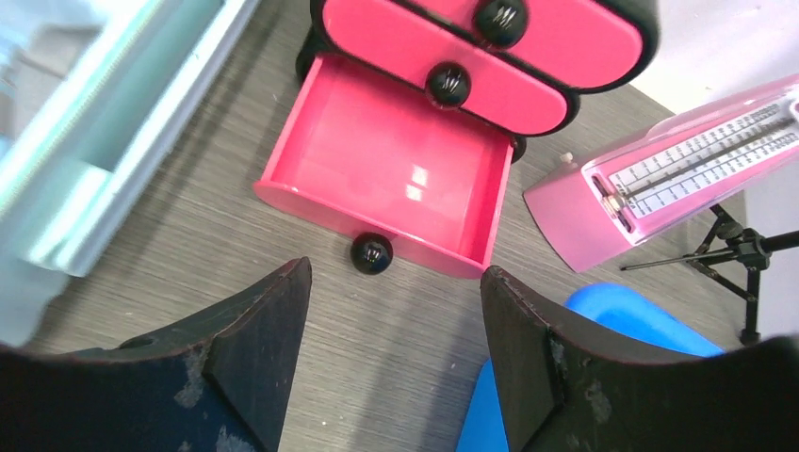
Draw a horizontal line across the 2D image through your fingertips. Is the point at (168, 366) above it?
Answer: No.
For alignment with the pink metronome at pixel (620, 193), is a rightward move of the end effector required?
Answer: Yes.
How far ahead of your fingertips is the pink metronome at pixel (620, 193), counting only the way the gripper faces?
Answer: 151 millimetres forward.
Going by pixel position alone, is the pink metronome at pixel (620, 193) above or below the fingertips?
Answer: Above.
